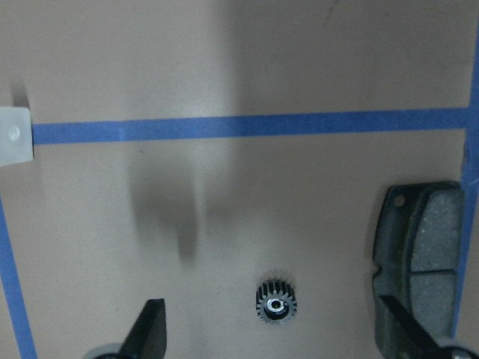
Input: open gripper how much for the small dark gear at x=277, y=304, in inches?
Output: A grasp on the small dark gear at x=277, y=304 requires a jaw opening of about 0.8 inches.
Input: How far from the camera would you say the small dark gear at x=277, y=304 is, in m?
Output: The estimated depth of the small dark gear at x=277, y=304 from the camera is 0.189 meters.
